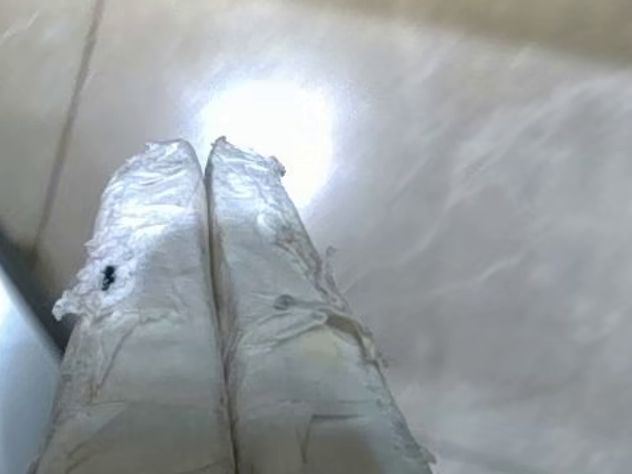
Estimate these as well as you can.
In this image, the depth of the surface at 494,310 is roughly 690 mm.
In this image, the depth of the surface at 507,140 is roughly 699 mm.
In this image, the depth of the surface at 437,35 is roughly 704 mm.
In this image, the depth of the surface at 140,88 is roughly 687 mm.
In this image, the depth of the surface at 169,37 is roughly 689 mm.
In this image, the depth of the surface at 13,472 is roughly 477 mm.
